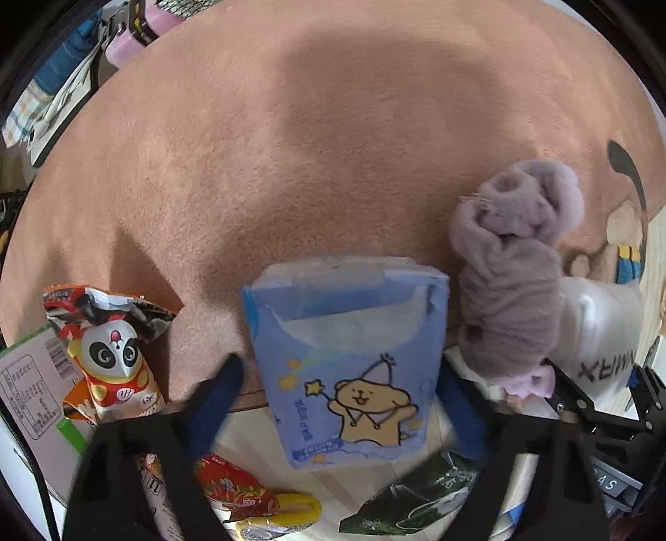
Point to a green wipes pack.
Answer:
(421, 504)

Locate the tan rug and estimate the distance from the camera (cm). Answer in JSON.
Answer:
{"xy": [291, 146], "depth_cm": 7.8}

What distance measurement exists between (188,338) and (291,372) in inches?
2.08

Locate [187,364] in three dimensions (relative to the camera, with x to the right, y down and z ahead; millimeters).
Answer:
(-69, 38, 100)

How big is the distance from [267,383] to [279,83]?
108 millimetres

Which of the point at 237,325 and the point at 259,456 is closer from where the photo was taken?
the point at 237,325

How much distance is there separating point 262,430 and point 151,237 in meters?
0.105

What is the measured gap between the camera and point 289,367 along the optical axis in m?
0.079

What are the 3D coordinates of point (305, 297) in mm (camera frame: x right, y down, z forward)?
(-9, 4, 74)

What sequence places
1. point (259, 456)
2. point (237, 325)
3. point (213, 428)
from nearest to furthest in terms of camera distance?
point (213, 428) < point (237, 325) < point (259, 456)

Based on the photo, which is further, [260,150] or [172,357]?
[172,357]

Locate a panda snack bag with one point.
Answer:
(108, 350)

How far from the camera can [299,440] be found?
0.088m

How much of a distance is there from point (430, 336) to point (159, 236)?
109mm

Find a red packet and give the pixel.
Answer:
(233, 491)

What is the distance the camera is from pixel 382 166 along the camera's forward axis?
0.262ft

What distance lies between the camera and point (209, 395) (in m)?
0.075

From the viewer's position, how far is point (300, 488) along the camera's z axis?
0.126 m

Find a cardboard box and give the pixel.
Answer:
(29, 387)

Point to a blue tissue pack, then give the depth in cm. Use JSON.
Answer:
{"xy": [346, 358], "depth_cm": 7.9}

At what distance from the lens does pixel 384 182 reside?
0.267ft

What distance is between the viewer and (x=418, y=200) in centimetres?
8.3

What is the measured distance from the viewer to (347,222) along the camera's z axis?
0.085 m
